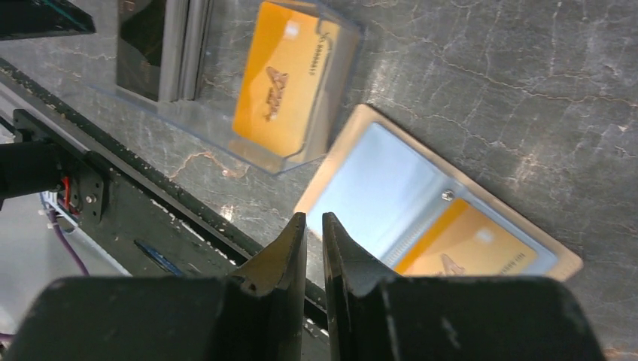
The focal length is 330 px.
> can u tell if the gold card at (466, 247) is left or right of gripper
right
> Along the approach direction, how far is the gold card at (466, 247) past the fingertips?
about 1.5 cm
